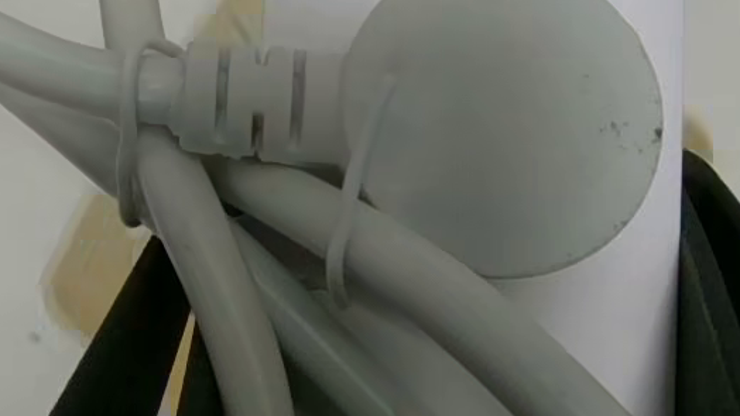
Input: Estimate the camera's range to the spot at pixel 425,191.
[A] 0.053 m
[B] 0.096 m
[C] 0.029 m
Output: [B]
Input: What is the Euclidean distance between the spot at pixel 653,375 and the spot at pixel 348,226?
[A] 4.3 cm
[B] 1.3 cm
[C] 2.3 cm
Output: [A]
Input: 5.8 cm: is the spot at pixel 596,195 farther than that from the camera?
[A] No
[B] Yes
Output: [B]
